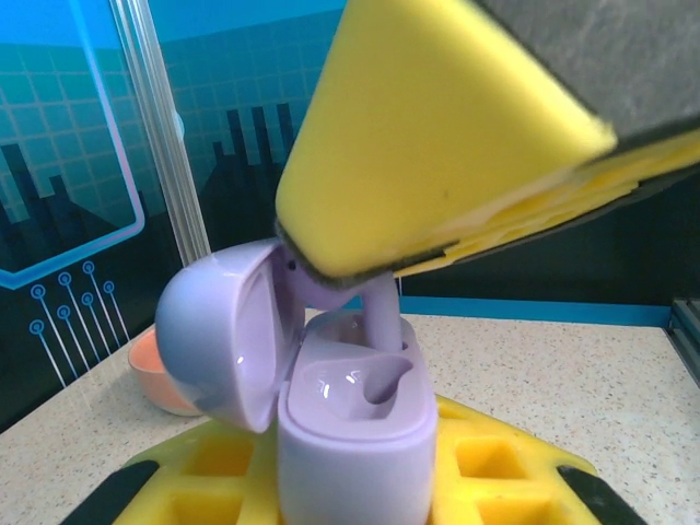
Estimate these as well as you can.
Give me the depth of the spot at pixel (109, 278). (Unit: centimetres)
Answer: Roughly 61.3 cm from the viewpoint.
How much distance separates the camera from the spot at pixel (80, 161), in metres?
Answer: It's about 0.569 m away.
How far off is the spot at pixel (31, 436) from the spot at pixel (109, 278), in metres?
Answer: My estimate is 0.227 m.
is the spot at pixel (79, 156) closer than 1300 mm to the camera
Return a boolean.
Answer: true
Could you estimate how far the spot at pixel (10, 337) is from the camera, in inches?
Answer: 19.2 in.
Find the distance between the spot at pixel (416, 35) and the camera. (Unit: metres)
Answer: I'd say 0.045 m.
